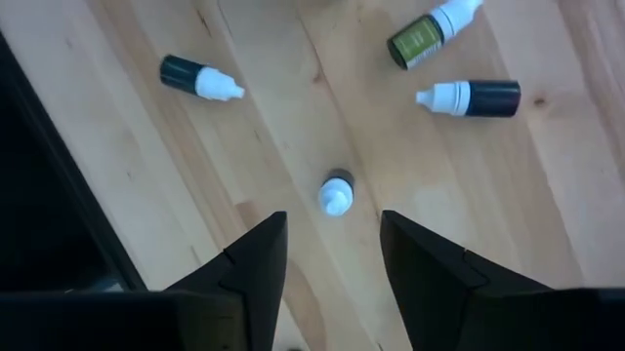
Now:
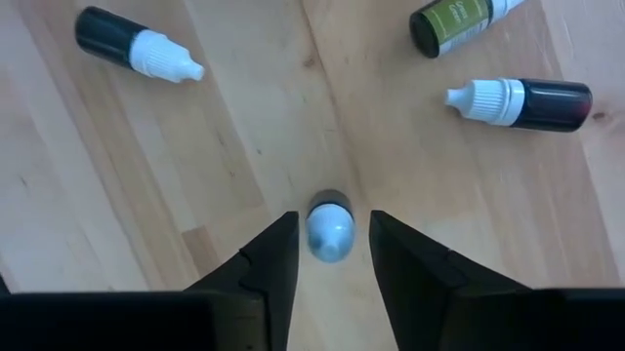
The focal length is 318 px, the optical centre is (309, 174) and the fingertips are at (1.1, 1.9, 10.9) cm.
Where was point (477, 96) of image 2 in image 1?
[436, 96]
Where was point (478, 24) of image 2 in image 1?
[433, 46]
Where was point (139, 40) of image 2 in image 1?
[200, 74]
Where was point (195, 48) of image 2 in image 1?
[238, 76]
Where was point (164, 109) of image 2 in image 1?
[219, 120]
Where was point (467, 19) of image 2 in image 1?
[424, 43]
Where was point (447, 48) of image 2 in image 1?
[413, 63]
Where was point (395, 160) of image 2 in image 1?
[385, 145]
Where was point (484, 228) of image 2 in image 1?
[455, 193]
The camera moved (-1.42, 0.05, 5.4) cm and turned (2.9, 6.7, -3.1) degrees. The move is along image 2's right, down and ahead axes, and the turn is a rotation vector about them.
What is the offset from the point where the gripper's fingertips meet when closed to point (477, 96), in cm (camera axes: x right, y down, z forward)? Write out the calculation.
In image 1: (436, 96)
Lens distortion: small
Corrected for the turn = (436, 96) rotated by (-2.9, -6.7, 3.1) degrees = (397, 121)
Shift in x = 397 - 477 = -80 px
Pixels from centre = 397 - 309 = 88 px
Depth = (focal length × move right - pixels from centre × move ahead) / shift = (318 × (-1.42) - 88 × 5.4) / (-80) = (-451.56 - 475.2) / (-80) = -926.76 / (-80) = 11.6 cm
Right of the camera = (x - centre x) × depth / focal length = (477 - 309) × 11.6 / 318 = 6.1 cm
Down from the camera = (y - centre y) × depth / focal length = (96 - 174) × 11.6 / 318 = -2.8 cm
Offset = (right, down, depth) - fingertips = (6.1, -2.8, 11.6) - (1.1, 1.9, 10.9) = (5.0, -4.7, 0.7) cm
If I closed now, would that point be between the fingertips? no
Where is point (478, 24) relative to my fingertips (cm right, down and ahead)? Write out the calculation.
In image 1: (433, 46)
Lens distortion: small
Corrected for the turn = (433, 46) rotated by (-2.9, -6.7, 3.1) degrees = (396, 74)
Shift in x = 396 - 478 = -82 px
Pixels from centre = 396 - 309 = 87 px
Depth = (focal length × move right - pixels from centre × move ahead) / shift = (318 × (-1.42) - 87 × 5.4) / (-82) = (-451.56 - 469.8) / (-82) = -921.36 / (-82) = 11.2 cm
Right of the camera = (x - centre x) × depth / focal length = (478 - 309) × 11.2 / 318 = 6.0 cm
Down from the camera = (y - centre y) × depth / focal length = (24 - 174) × 11.2 / 318 = -5.3 cm
Offset = (right, down, depth) - fingertips = (6.0, -5.3, 11.2) - (1.1, 1.9, 10.9) = (4.9, -7.2, 0.3) cm
If I closed now, would that point be between the fingertips? no
